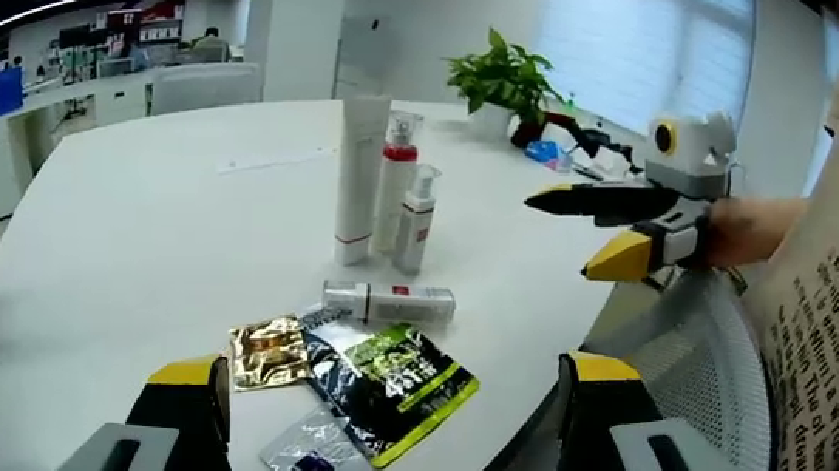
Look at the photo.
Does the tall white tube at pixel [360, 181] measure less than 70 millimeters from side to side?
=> Yes
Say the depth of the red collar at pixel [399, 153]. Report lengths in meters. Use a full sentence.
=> Along the camera's viewing axis, the red collar at pixel [399, 153] is 0.343 meters out.
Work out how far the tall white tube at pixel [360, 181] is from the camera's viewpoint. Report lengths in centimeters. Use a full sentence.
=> Relative to the camera, the tall white tube at pixel [360, 181] sits at a depth of 32.1 centimeters.
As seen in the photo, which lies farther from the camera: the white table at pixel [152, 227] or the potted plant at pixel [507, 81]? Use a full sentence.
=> Comparing how far the white table at pixel [152, 227] and the potted plant at pixel [507, 81] are from the camera, the farther is the potted plant.
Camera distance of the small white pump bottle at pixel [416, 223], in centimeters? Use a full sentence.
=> The small white pump bottle at pixel [416, 223] appears at a camera distance of 33.1 centimeters.
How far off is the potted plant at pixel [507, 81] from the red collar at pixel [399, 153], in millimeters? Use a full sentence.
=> The estimated distance from the potted plant at pixel [507, 81] to the red collar at pixel [399, 153] is 758 millimeters.
